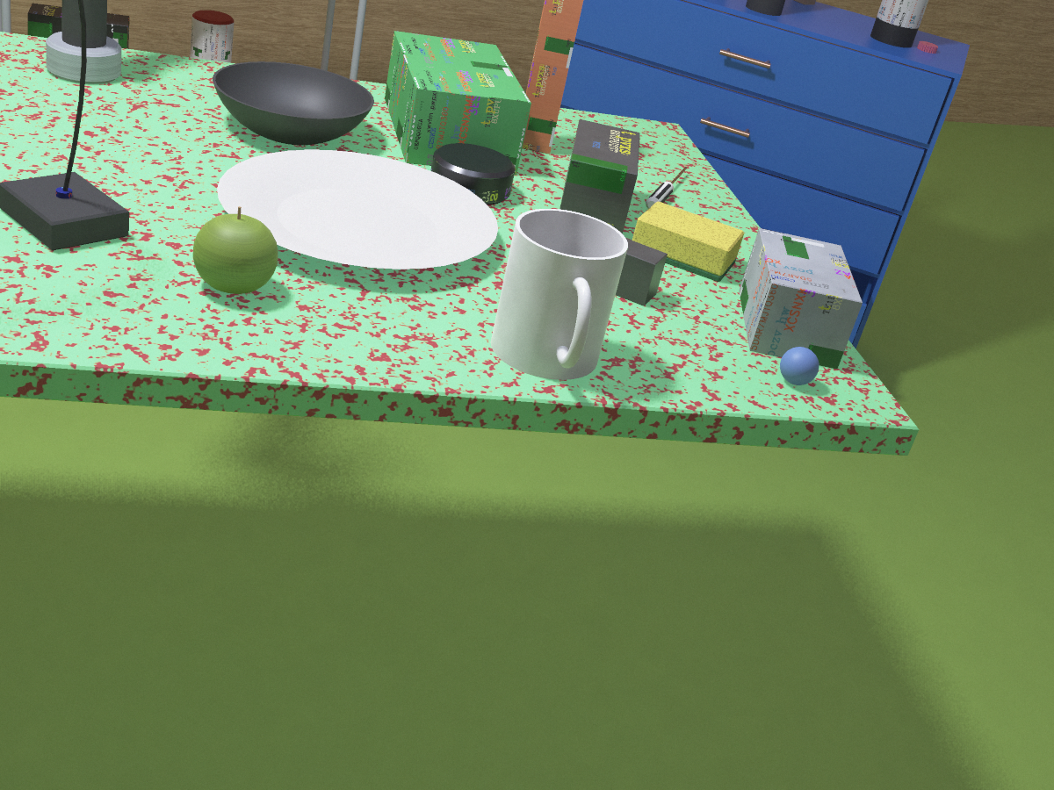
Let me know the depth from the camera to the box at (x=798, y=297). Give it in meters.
1.05 meters
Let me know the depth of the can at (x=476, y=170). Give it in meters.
1.22 meters
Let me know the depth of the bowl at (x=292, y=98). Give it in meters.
1.35 meters
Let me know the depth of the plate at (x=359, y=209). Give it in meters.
1.16 meters
